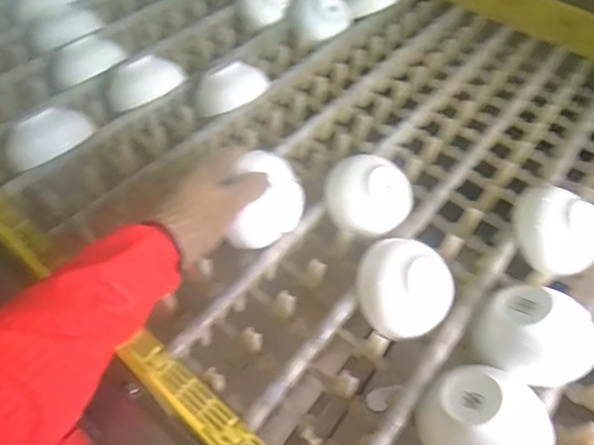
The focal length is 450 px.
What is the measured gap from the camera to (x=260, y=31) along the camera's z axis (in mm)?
807

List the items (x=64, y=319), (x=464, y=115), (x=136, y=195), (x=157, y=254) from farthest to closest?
(x=464, y=115) > (x=136, y=195) > (x=157, y=254) > (x=64, y=319)

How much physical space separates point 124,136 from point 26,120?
4.71 inches

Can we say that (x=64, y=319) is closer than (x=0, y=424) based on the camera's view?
No

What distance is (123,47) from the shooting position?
29.85 inches

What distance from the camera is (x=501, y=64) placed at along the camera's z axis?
0.795 metres

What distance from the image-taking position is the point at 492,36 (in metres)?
0.820

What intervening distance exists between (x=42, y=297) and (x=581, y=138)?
0.696 metres

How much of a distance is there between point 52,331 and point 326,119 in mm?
479

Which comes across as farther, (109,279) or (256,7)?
(256,7)

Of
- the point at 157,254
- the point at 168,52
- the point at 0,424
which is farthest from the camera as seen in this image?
the point at 168,52

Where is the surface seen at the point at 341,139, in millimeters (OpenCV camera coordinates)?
(64, -120, 645)

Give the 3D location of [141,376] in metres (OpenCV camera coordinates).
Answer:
(-0.131, 0.130, 0.377)

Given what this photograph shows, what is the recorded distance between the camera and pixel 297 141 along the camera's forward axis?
0.632 meters

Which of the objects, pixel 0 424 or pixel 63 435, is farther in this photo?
pixel 63 435

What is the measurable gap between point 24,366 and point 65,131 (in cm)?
37.7

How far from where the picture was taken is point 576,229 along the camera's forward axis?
51.0 centimetres

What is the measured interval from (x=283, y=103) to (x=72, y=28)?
0.398 m

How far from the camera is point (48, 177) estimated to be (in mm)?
579

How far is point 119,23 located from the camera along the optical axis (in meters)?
0.801

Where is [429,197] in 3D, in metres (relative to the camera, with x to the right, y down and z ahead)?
(0.170, -0.032, 0.577)

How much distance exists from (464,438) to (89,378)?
1.010ft

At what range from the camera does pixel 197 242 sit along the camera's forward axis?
1.301 ft
